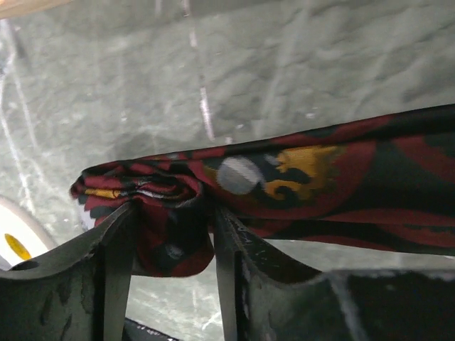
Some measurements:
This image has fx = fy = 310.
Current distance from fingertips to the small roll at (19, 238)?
About 22.6 centimeters
